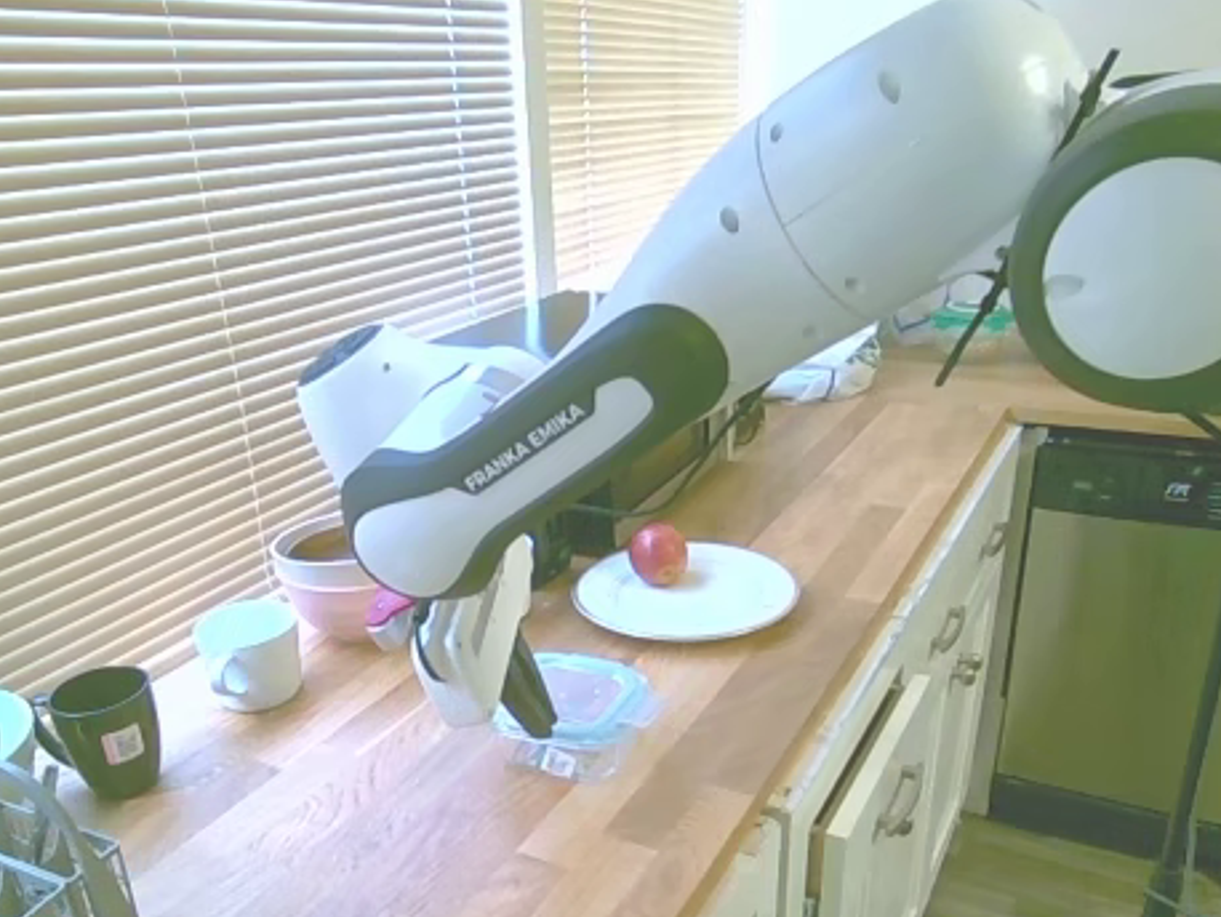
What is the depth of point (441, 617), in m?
0.717
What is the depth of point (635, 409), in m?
0.491
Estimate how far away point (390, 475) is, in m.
0.565
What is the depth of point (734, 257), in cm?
45.9
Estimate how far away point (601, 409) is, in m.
0.494
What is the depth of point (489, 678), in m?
0.743
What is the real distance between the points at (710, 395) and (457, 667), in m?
0.293
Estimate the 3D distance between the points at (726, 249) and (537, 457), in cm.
13.2
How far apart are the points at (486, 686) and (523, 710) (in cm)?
10.9
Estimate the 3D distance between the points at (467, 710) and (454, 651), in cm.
4.5
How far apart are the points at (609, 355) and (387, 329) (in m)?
0.235
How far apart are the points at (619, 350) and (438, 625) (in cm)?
28.7
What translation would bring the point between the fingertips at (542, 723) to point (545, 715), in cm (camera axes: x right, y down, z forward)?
0.2, -0.8, -2.0
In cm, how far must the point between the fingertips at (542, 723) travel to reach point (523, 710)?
3.1
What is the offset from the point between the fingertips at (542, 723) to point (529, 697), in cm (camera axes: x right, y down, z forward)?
-1.0, -2.5, -3.8
